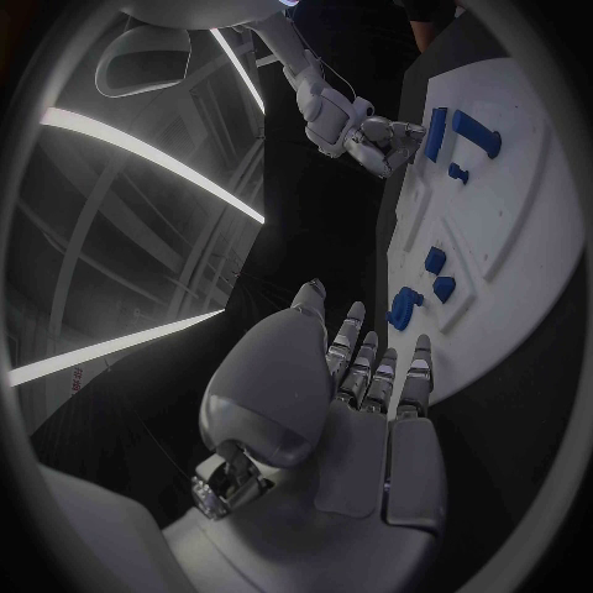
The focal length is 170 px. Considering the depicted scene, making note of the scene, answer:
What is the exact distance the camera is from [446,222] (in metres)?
0.12

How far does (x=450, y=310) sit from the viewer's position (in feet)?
0.32

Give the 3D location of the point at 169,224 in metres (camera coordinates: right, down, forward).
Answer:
(-1.770, -0.801, 1.835)

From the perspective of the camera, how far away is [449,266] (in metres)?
0.11

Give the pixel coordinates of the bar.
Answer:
(435, 135)

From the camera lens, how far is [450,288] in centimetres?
9.5

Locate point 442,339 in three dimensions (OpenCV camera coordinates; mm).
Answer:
(116, 27, 105)

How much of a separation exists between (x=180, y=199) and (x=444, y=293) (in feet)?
9.07

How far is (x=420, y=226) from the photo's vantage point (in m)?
0.18

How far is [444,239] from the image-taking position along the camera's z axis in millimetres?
118

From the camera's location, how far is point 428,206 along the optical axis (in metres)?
0.17

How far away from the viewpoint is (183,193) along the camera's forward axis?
6.265 ft
